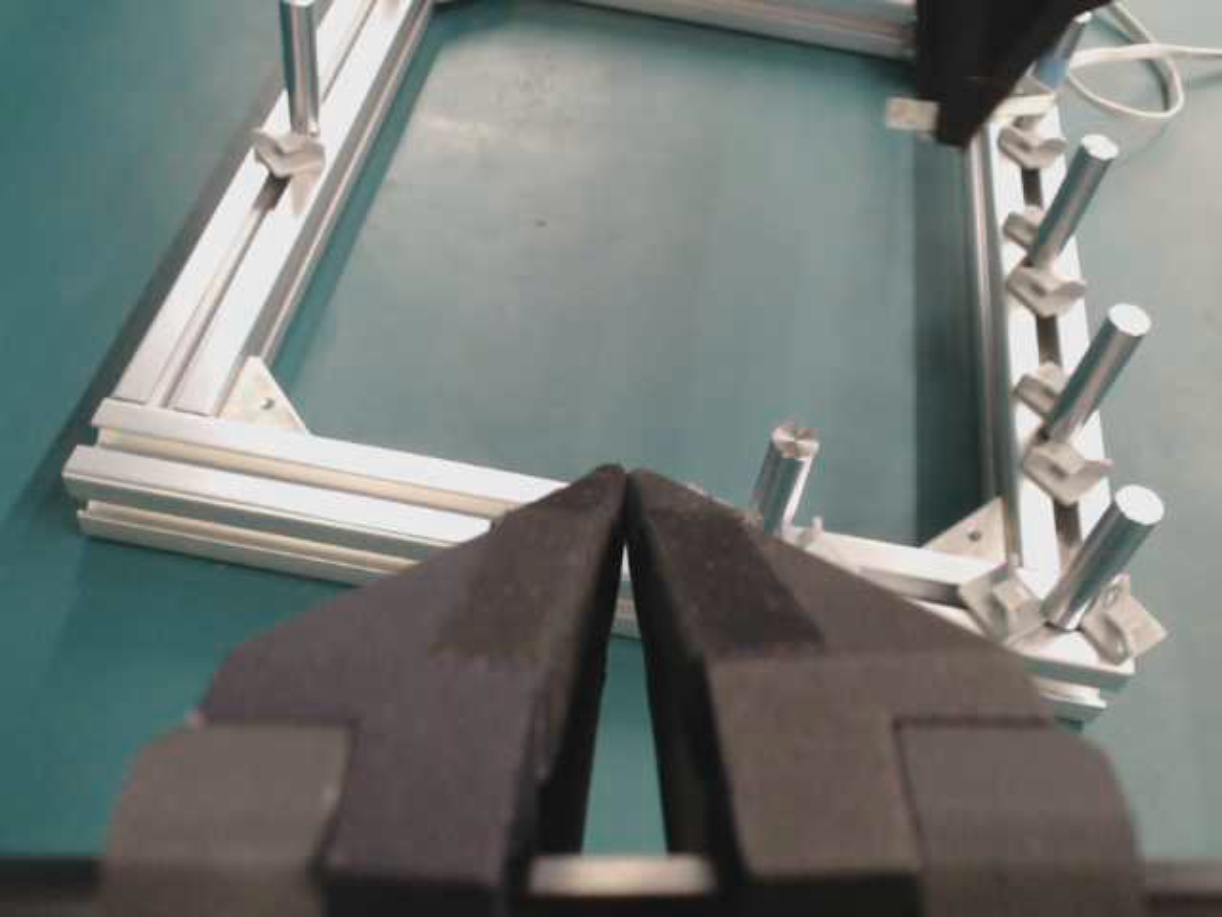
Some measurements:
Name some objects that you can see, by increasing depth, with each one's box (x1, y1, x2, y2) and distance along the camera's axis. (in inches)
1. silver metal rod: [1043, 485, 1165, 630]; 12.0 in
2. silver metal rod: [747, 422, 819, 535]; 12.2 in
3. silver metal clip: [1079, 575, 1167, 665]; 13.4 in
4. silver metal clip: [959, 564, 1046, 642]; 13.5 in
5. silver metal rod: [1044, 304, 1151, 441]; 13.7 in
6. aluminum profile frame: [63, 0, 1134, 720]; 14.0 in
7. silver metal rod: [1029, 134, 1119, 267]; 15.8 in
8. silver metal rod: [962, 132, 1023, 562]; 15.9 in
9. silver metal rod: [279, 0, 321, 136]; 17.3 in
10. silver metal rod: [1033, 11, 1092, 92]; 18.7 in
11. white cable: [1067, 0, 1222, 122]; 24.3 in

